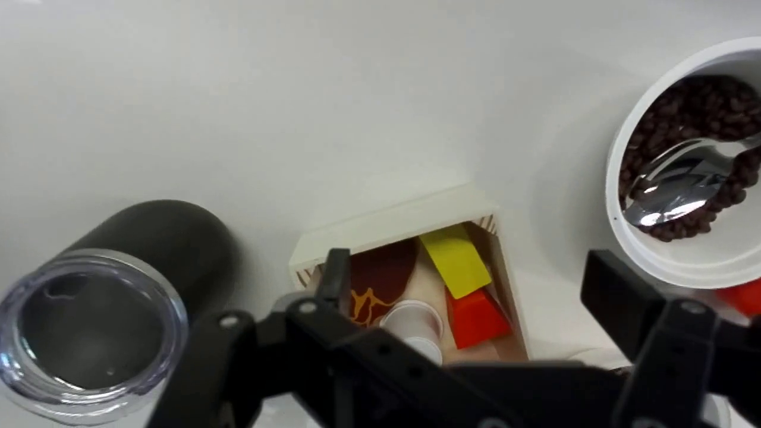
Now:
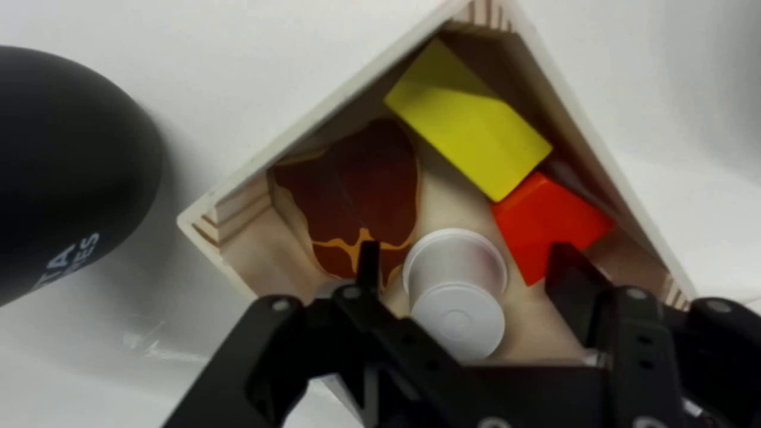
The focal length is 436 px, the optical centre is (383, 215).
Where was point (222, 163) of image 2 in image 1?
[272, 263]
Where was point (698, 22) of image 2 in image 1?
[550, 207]
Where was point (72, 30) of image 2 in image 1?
[185, 180]
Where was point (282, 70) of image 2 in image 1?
[319, 213]
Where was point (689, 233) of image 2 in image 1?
[548, 315]
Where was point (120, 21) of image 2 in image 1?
[219, 178]
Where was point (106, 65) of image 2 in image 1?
[204, 202]
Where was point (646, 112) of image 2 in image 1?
[525, 249]
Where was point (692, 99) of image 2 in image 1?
[548, 244]
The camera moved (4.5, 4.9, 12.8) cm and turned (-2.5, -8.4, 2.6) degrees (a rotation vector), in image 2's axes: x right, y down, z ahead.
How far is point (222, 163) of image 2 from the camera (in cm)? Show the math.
In image 1: (272, 263)
Lens distortion: small
Without the rotation = (272, 263) rotated by (2.5, 8.4, -2.6) degrees = (340, 246)
Parallax in x = 340 − 222 = 118 px
Pixels from centre = 340 − 383 = -43 px
Depth = (focal length × move right − pixels from centre × move ahead) / parallax = (436 × 4.5 − (-43) × 12.8) / 118 = (1962 − (-550.4)) / 118 = 2512.4 / 118 = 21.3 cm
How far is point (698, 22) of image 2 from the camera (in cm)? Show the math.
In image 1: (550, 207)
Lens distortion: small
Without the rotation = (550, 207) rotated by (2.5, 8.4, -2.6) degrees = (628, 177)
Parallax in y = 177 − 22 = 155 px
Pixels from centre = 177 − 215 = -38 px
Depth = (focal length × move down − pixels from centre × move ahead) / parallax = (436 × 4.9 − (-38) × 12.8) / 155 = (2136.4 − (-486.4)) / 155 = 2622.8 / 155 = 16.9 cm
